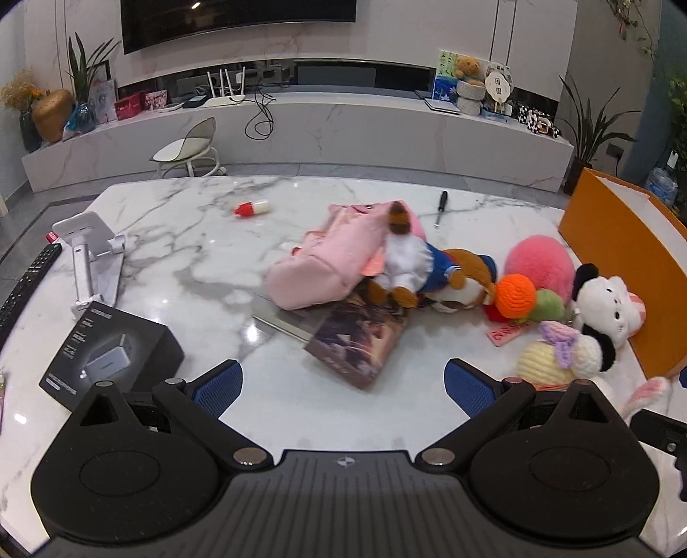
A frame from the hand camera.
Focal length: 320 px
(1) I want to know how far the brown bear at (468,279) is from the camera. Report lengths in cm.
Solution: approximately 25.4 centimeters
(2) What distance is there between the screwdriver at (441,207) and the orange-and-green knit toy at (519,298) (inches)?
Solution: approximately 8.3 inches
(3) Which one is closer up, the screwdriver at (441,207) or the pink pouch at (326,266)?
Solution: the pink pouch
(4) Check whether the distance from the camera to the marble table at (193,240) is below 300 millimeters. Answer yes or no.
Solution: no
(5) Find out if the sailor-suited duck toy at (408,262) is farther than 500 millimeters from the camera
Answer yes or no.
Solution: no
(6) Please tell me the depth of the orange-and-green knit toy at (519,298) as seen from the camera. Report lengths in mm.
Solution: approximately 264 millimeters
